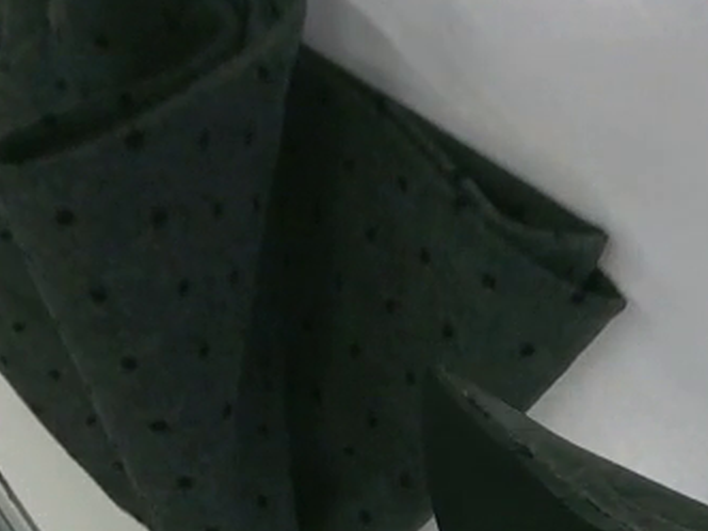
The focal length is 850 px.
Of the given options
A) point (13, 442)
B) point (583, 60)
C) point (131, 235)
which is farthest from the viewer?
point (13, 442)

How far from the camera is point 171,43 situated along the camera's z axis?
255mm

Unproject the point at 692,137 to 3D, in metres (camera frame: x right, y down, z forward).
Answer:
(0.092, -0.035, 0.247)

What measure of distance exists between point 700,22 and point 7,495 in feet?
1.103

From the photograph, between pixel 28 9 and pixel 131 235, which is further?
pixel 28 9

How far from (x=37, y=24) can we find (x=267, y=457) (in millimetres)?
172

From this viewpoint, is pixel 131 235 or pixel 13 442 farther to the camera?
pixel 13 442

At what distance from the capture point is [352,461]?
282mm

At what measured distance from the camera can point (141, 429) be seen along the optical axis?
0.710ft

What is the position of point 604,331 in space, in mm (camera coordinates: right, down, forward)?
(74, 20, 264)

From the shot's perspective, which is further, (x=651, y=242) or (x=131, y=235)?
(x=651, y=242)

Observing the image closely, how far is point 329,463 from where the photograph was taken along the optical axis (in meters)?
0.288

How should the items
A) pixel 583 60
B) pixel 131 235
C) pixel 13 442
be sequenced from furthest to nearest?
pixel 13 442, pixel 583 60, pixel 131 235

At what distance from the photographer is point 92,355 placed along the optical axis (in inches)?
8.05

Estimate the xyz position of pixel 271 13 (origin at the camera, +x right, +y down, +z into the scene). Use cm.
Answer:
(-2.3, -7.0, 23.6)

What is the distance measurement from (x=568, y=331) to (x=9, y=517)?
28.0 centimetres

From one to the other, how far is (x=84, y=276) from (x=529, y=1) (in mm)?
152

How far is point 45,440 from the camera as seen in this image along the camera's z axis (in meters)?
0.361

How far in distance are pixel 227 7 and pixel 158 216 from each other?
7.8 centimetres

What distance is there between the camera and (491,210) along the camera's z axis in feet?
0.783

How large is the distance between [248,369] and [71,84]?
0.109m

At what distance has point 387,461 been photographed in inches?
10.76

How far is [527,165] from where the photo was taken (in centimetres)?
26.4
